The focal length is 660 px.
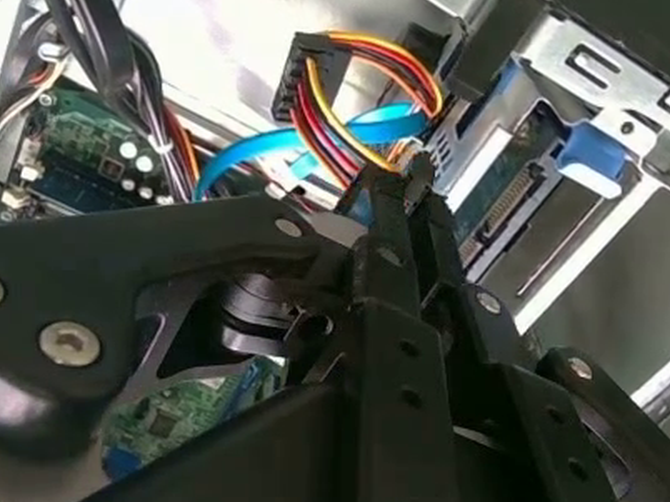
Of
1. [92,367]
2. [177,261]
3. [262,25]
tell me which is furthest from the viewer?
[262,25]

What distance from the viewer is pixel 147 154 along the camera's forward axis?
31.9 cm

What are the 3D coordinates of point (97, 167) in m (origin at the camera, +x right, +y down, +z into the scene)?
(-0.116, -0.041, 0.327)

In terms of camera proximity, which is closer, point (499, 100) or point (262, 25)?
point (499, 100)

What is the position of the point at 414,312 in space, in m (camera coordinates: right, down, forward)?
(0.013, 0.010, 0.107)

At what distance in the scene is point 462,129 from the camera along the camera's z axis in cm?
20.5

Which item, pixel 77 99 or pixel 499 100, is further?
pixel 77 99

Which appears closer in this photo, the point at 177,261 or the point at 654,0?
the point at 177,261

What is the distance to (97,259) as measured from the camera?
0.278ft

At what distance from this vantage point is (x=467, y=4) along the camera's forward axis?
5.28 inches

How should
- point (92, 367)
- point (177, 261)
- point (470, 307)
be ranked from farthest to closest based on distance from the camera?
point (470, 307)
point (177, 261)
point (92, 367)

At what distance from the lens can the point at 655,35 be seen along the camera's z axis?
0.13 meters

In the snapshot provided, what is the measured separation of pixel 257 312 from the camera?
4.27 inches

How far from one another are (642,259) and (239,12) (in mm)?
203

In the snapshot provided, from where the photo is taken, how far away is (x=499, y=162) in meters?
0.18

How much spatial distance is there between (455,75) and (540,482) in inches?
3.53

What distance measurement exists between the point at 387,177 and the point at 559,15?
0.162 ft

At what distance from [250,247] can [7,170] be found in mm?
284

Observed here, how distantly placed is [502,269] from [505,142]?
0.04 meters

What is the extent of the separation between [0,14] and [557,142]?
13.4 centimetres

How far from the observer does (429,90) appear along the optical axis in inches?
8.36

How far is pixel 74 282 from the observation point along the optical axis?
7.9 centimetres

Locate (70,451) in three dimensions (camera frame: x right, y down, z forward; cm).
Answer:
(-2.8, 2.1, 6.9)
